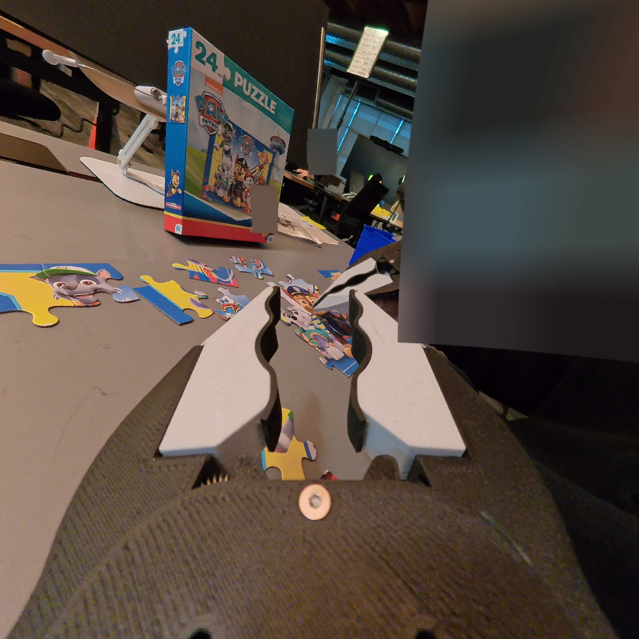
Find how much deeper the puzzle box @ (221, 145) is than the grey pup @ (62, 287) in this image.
Approx. 14.5 cm
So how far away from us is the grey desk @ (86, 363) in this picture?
Approx. 16.7 cm
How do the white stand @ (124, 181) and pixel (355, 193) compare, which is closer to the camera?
The white stand @ (124, 181)
